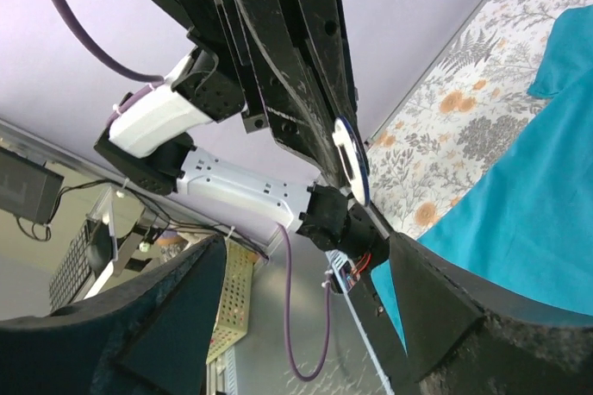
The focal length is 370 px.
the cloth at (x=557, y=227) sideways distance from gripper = right by 27.6 centimeters
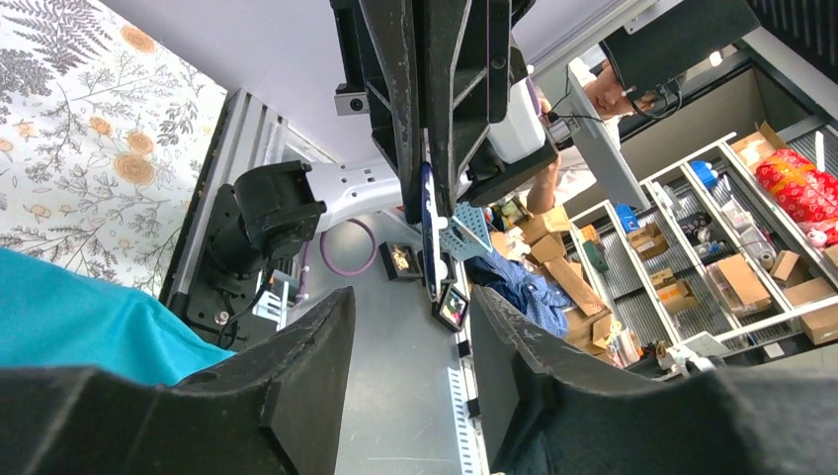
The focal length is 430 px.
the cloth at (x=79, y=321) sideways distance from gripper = left by 27.9 centimeters
